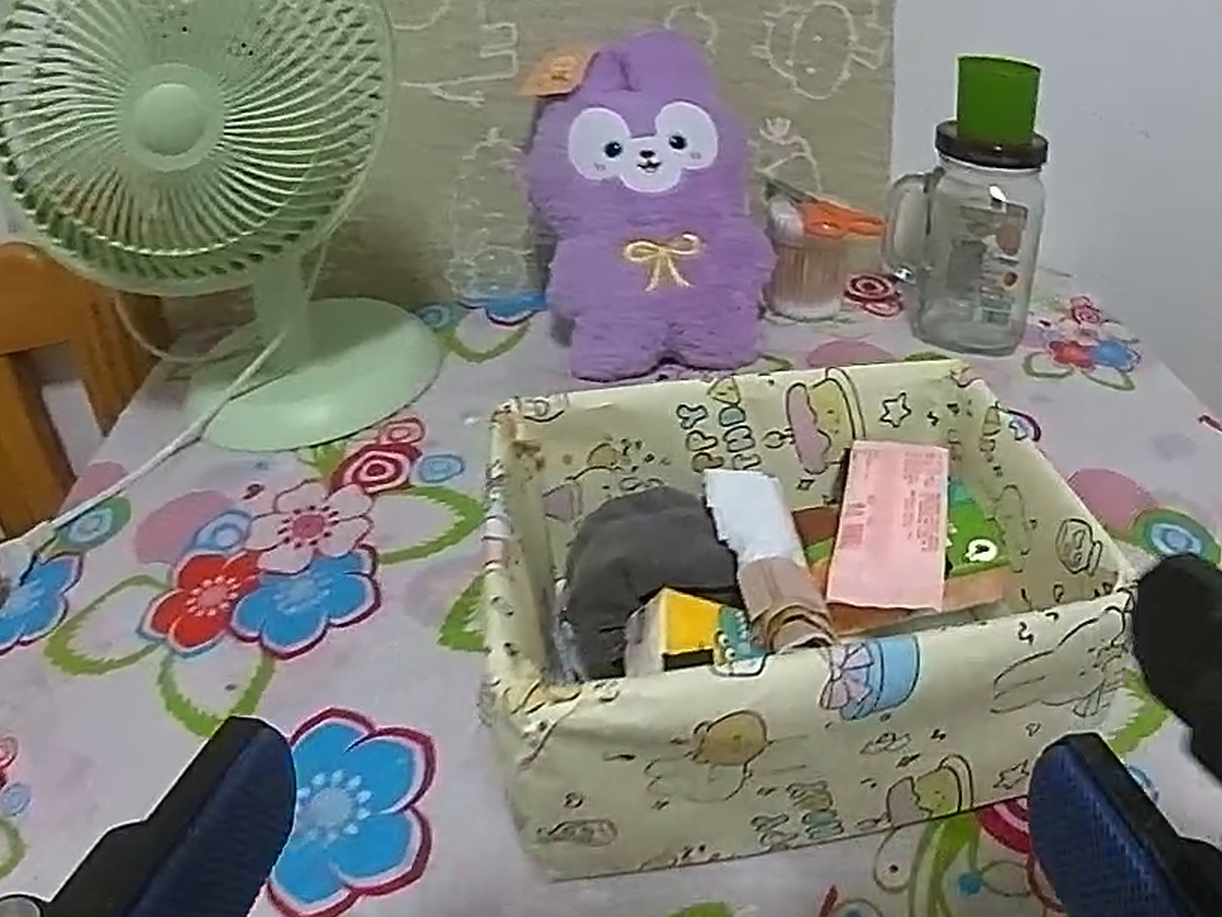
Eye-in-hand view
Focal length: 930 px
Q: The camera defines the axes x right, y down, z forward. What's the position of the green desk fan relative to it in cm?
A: (-20.9, -18.4, 34.8)
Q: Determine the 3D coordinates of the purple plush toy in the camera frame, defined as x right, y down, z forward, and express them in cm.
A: (0.6, -12.1, 53.3)
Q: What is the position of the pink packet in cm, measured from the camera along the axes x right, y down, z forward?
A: (8.4, 1.8, 32.1)
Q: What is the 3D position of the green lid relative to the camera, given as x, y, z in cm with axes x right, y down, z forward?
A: (20.0, -22.8, 49.1)
